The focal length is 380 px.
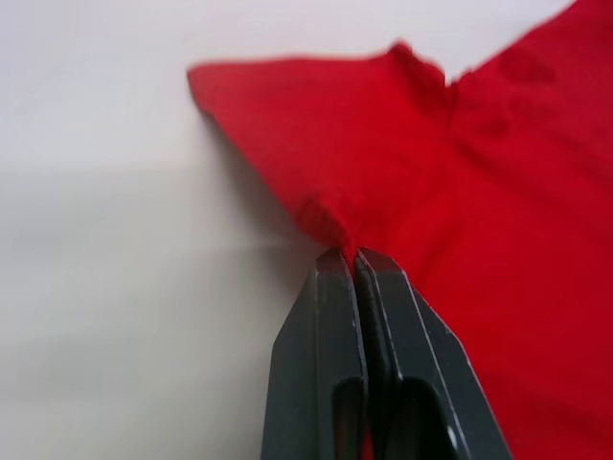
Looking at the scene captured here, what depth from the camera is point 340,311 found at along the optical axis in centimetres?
6.5

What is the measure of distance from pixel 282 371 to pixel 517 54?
22.6 centimetres

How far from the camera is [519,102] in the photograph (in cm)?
18.2

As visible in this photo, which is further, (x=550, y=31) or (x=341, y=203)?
(x=550, y=31)

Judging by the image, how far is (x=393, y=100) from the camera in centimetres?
16.4

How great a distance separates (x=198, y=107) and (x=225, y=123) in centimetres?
3.5

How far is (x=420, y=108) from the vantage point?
6.56 inches

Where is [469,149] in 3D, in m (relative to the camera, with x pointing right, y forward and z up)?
(0.071, 0.158, 0.034)

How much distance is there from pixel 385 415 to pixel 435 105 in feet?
0.483

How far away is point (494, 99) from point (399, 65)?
0.049 meters

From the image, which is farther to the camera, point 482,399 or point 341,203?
point 341,203

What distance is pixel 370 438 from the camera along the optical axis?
6.3cm

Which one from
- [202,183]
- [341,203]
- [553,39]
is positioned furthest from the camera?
[553,39]

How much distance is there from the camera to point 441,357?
59mm

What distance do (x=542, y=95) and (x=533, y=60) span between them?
0.095 ft

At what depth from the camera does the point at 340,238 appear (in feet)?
0.290

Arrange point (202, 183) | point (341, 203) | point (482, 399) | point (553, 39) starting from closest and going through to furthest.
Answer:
point (482, 399)
point (341, 203)
point (202, 183)
point (553, 39)

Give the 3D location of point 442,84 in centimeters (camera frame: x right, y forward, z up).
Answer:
(6.6, 17.6, 6.8)

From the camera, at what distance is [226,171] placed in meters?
0.143

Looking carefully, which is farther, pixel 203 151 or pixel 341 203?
pixel 203 151

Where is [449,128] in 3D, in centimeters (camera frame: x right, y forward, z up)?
(6.4, 16.3, 4.4)

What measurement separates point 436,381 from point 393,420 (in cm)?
1.1

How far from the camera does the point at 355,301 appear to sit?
2.67 inches
